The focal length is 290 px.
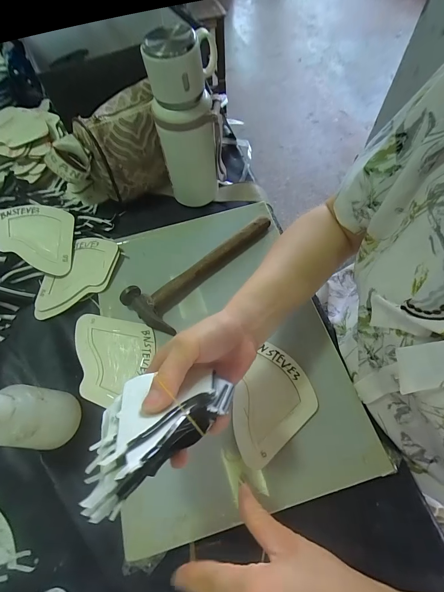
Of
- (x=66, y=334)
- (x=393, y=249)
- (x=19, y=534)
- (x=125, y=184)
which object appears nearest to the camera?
(x=393, y=249)

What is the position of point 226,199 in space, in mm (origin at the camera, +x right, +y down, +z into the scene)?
(8, -173, 529)

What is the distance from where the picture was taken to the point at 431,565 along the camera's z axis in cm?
29.0

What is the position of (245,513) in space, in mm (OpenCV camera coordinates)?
(19, 181, 245)

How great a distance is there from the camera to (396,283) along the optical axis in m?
0.239

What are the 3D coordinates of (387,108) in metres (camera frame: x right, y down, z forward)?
(0.684, -0.776, 1.215)

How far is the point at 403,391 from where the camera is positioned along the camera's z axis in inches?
9.46

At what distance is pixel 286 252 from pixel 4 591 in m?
0.447

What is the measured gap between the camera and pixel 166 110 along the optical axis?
0.380 m

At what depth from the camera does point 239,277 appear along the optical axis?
464mm

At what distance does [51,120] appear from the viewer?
1.911 ft

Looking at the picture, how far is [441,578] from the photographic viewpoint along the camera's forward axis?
0.932 feet

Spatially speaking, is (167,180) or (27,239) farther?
(167,180)

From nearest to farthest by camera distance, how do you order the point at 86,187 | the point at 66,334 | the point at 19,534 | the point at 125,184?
the point at 19,534
the point at 66,334
the point at 125,184
the point at 86,187

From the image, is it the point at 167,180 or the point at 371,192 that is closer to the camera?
the point at 371,192

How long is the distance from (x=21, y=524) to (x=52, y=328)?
0.759 ft

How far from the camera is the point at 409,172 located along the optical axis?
8.91 inches

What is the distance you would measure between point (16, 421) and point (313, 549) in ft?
0.908

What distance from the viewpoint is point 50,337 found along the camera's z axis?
1.382 ft

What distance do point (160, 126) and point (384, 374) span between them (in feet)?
1.337

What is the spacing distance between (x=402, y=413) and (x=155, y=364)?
0.257 m

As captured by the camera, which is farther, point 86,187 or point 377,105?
point 377,105

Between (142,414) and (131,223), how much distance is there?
0.383m
